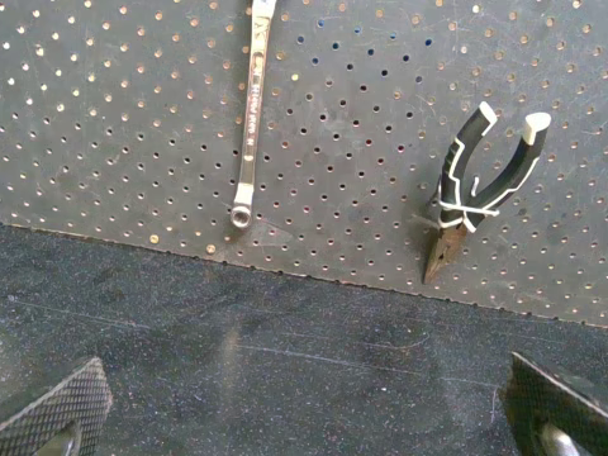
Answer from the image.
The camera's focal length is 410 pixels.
Estimate depth: the surface at (471, 333). Give it in cm. Round it.
Answer:
35
From this vantage point, how far off is the surface at (519, 238), in cm? Round it.
Answer:
35
What's the distance from my viewpoint to the surface at (147, 33), in cm? Round it.
Answer:
30
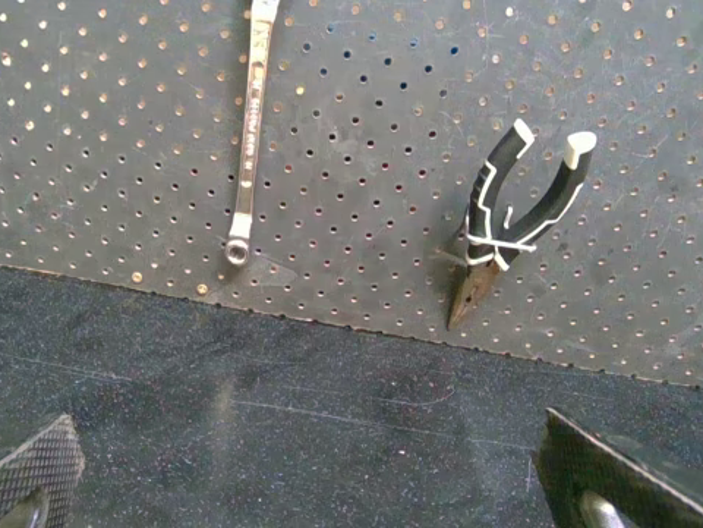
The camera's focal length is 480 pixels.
Estimate depth: the surface at (516, 72). Give it in cm. Round it.
Answer:
30
From this vantage point, how far off is the surface at (196, 206), in cm? Round it.
Answer:
33
What's the distance from my viewpoint to the surface at (400, 270), in cm? Round it.
Answer:
36
